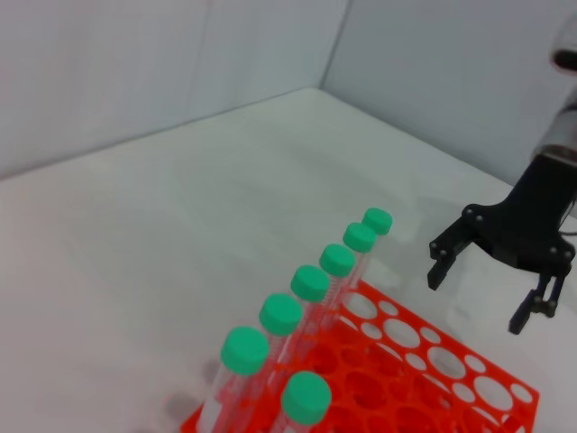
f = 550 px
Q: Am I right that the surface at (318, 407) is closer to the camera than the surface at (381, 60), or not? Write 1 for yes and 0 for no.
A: 1
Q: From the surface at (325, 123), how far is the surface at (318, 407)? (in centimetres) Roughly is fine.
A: 65 cm or so.
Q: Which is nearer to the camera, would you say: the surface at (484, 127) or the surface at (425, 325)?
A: The surface at (425, 325) is in front.
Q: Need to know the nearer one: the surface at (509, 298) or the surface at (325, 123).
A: Pretty sure it's the surface at (509, 298).
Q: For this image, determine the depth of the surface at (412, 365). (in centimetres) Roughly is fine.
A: I'd estimate 39 cm.
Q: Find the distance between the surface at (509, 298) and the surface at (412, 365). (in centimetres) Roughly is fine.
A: It's about 26 cm.
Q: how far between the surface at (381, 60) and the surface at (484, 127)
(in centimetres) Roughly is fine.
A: Around 20 cm, point to point.
